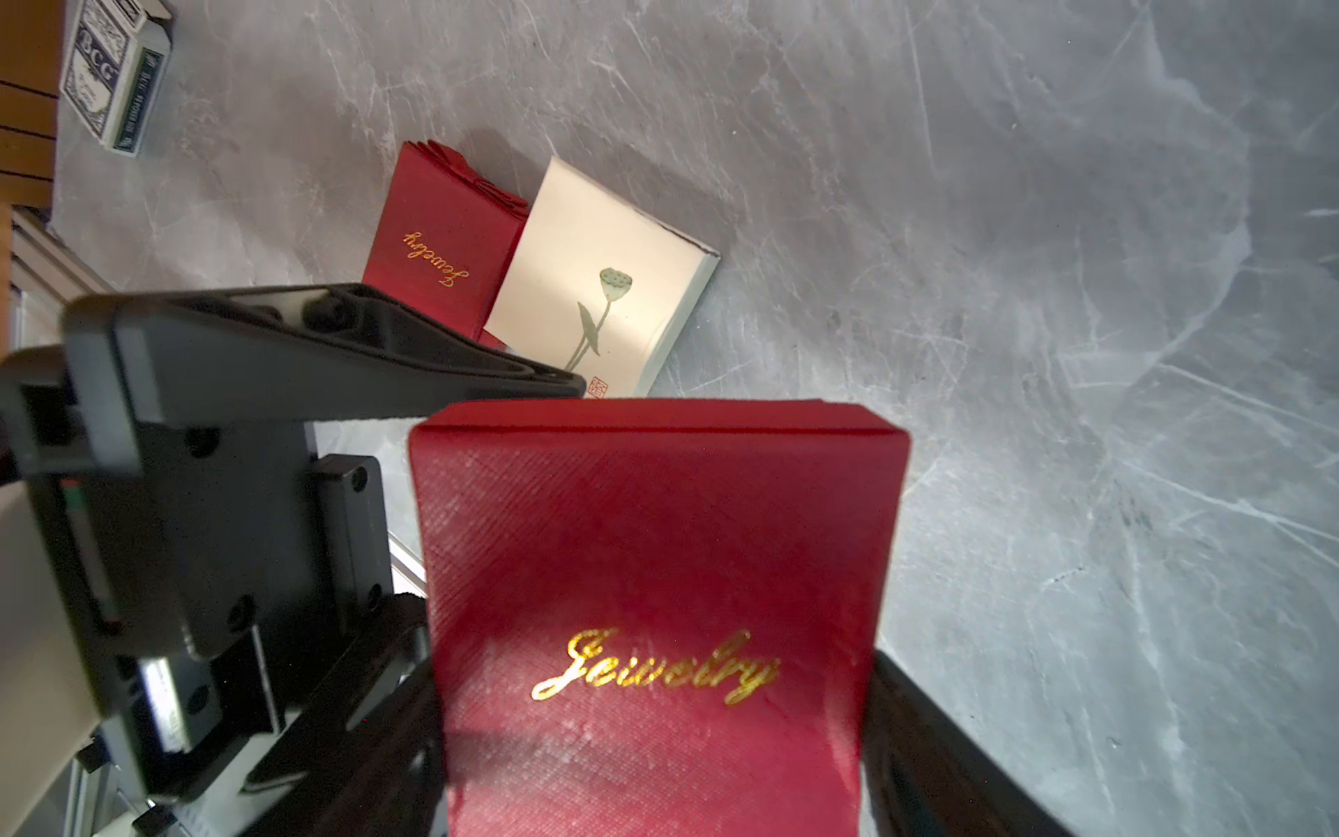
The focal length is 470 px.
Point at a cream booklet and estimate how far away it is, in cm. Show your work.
Location: (607, 277)
Opposite edges: (517, 246), (678, 333)
Size in pixels = sqrt((678 - 517)**2 + (333 - 246)**2) = 183 px
Physical size ~ 9.0 cm
Distance = focal length * physical size / size in pixels = 470 * 9.0 / 183 = 23.1 cm
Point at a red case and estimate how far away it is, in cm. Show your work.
Location: (676, 524)
Opposite edges: (429, 618), (876, 618)
Size in pixels = 876 - 429 = 447 px
Physical size ~ 7.5 cm
Distance = focal length * physical size / size in pixels = 470 * 7.5 / 447 = 7.9 cm
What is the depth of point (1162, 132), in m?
0.178
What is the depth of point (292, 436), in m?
0.127
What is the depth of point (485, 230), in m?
0.238
